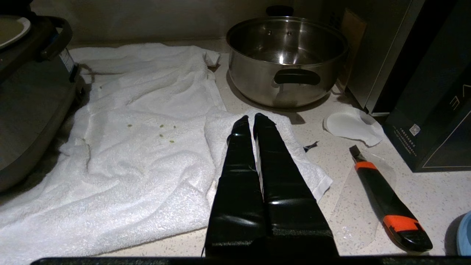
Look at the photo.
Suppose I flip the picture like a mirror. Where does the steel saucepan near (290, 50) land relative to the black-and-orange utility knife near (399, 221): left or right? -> right
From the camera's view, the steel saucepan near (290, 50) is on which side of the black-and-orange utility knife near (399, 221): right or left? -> left
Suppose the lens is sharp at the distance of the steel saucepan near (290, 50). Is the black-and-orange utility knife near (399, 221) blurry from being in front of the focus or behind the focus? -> in front of the focus
